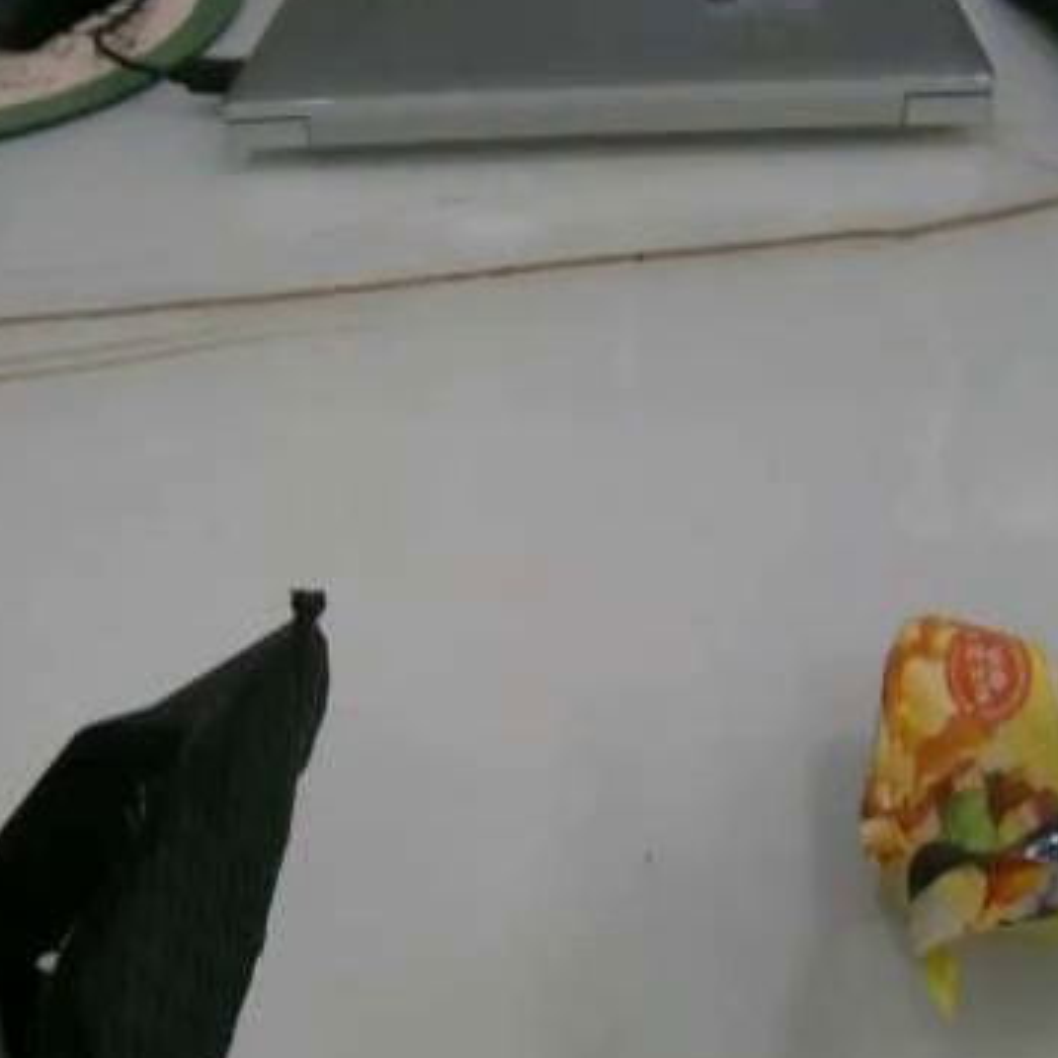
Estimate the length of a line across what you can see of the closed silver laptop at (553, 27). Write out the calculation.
True size ≈ 31.0 cm
Edge pixels: (259, 38), (964, 13)
Size in the image = √((964 − 259)² + (38 − 13)²) = 705 px
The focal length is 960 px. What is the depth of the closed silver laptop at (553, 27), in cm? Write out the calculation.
Distance = focal length × true size ÷ size in the image = 960 × 31.0 ÷ 705 = 42.2 cm
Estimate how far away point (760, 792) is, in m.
0.22
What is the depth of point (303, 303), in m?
0.34
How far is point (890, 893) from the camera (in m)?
0.21
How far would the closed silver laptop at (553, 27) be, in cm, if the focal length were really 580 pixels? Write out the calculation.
Distance = focal length × true size ÷ size in the image = 580 × 31.0 ÷ 705 = 25.5 cm
